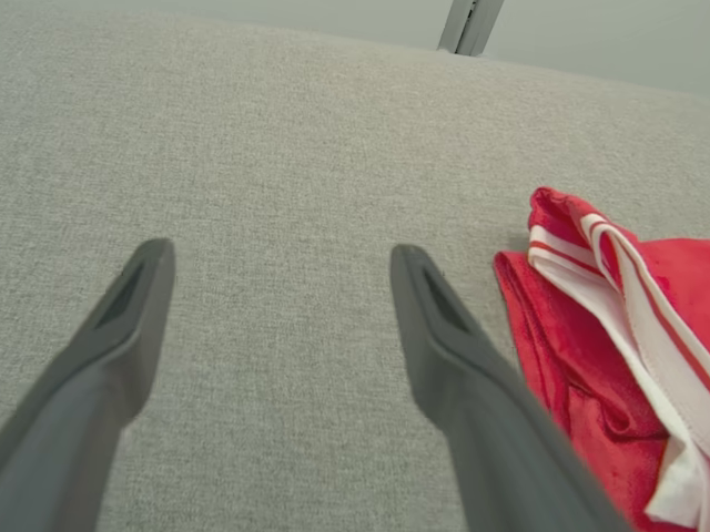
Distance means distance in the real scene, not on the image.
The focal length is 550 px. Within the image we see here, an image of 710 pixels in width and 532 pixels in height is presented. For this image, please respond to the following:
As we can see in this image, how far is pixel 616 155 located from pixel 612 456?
0.790ft

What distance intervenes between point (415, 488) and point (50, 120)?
0.837ft

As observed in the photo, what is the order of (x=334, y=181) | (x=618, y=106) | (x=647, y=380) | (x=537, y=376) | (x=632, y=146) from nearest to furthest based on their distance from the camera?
(x=647, y=380) → (x=537, y=376) → (x=334, y=181) → (x=632, y=146) → (x=618, y=106)

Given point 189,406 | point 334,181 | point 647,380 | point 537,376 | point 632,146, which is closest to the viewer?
point 189,406

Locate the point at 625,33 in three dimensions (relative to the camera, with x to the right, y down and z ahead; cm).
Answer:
(41.4, -36.0, 87.8)

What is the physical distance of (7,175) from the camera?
0.235m

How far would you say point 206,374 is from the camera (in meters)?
0.196

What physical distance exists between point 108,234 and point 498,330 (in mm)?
174

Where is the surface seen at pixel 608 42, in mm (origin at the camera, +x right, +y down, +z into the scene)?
(392, -350, 885)

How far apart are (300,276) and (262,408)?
6.3cm

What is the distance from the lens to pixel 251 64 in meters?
0.369

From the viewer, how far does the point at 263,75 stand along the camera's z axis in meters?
0.358

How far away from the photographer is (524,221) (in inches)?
11.86

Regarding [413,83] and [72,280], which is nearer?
[72,280]

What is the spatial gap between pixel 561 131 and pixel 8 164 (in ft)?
1.136

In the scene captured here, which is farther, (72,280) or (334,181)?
(334,181)

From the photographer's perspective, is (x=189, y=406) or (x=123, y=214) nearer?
(x=189, y=406)

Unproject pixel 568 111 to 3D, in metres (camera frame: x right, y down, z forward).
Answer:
(0.156, -0.116, 0.422)

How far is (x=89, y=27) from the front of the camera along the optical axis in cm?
37.2

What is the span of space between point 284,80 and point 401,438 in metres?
0.252

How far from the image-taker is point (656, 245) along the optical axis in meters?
0.283

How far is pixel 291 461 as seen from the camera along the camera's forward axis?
0.614ft

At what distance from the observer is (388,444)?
0.658 ft
